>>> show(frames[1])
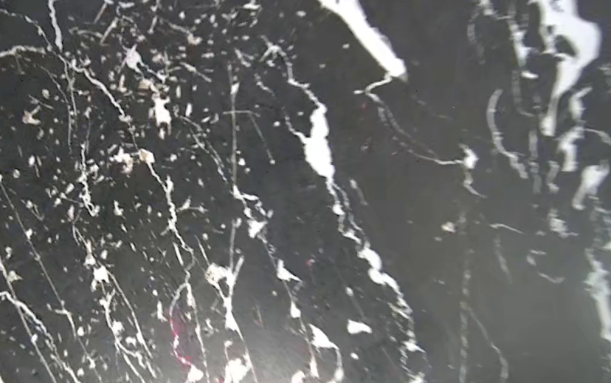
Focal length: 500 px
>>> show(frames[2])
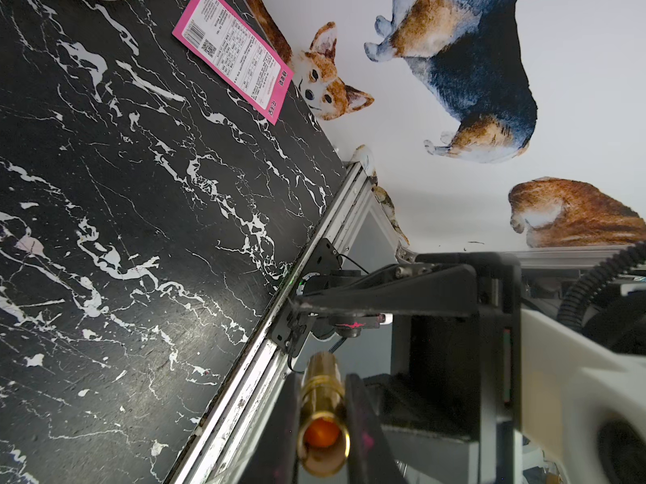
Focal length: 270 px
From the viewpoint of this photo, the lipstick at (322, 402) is 8.5 centimetres away.
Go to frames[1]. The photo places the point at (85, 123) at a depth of 18.7 centimetres.
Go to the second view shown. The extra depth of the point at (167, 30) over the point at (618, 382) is 27.3 centimetres.
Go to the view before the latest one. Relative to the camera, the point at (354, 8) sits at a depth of 22.4 centimetres.
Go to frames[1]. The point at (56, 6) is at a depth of 18.3 centimetres.
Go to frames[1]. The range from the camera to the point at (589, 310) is 27.2 centimetres.
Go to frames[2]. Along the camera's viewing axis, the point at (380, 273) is 16.1 centimetres out.
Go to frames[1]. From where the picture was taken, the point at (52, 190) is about 18.4 centimetres away.
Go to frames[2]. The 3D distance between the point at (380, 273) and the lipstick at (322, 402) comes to 8.9 centimetres.
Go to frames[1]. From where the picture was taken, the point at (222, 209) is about 20.7 centimetres away.
